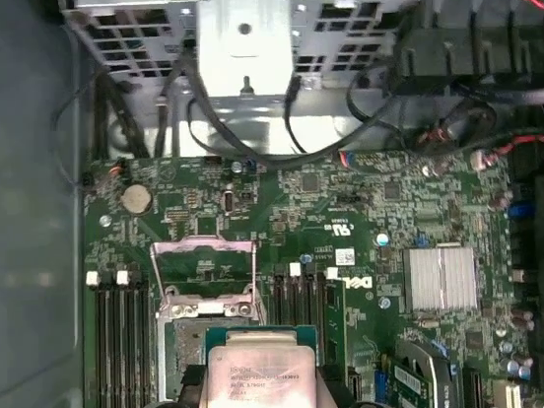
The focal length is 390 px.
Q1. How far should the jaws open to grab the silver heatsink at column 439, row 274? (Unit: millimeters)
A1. around 45 mm

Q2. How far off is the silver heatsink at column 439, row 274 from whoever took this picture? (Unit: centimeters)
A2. around 26.2 cm

